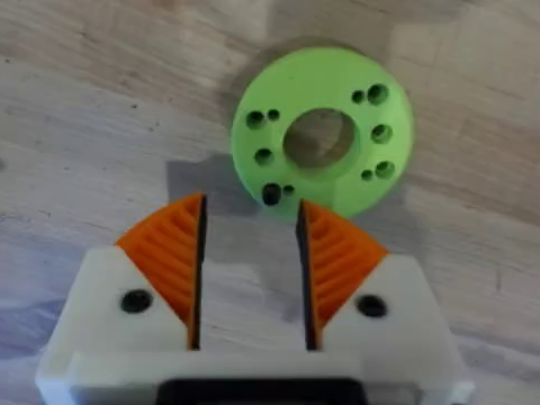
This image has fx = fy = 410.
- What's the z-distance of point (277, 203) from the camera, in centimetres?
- Roughly 21.8 cm
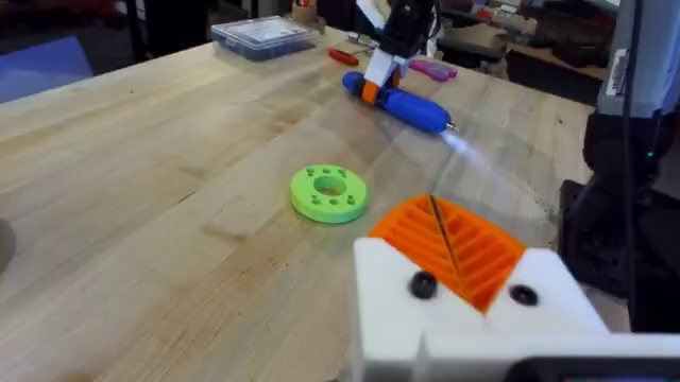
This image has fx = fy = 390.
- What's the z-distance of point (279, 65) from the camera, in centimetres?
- Roughly 75.5 cm
